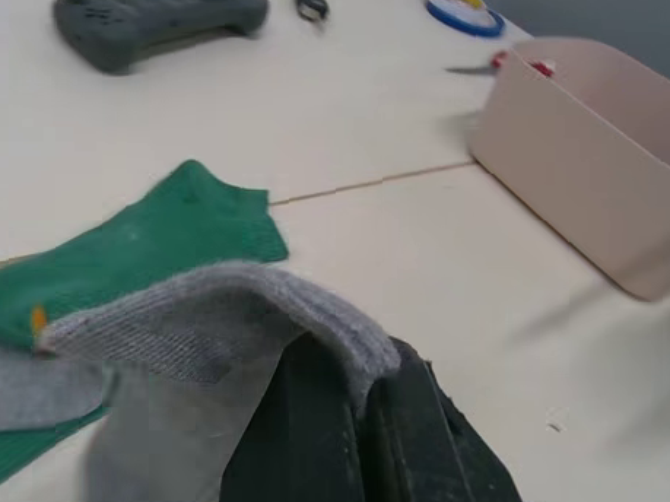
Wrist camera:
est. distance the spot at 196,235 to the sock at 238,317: 30 cm
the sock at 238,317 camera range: 9 cm
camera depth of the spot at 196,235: 38 cm
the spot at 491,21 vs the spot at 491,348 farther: the spot at 491,21
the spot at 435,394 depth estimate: 7 cm
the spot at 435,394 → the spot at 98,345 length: 5 cm
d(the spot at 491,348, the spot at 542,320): 6 cm
